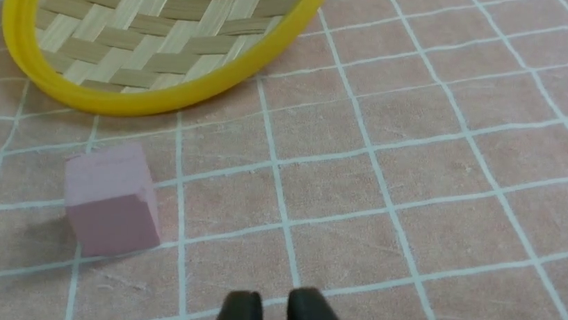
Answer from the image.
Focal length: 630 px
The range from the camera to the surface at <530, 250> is 0.259 metres.
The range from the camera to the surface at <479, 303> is 0.243 metres.
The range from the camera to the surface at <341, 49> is 0.383 metres.
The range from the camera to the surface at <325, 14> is 0.416 metres.
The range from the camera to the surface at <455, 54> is 0.366 metres.
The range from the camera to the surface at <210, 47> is 0.373 metres.
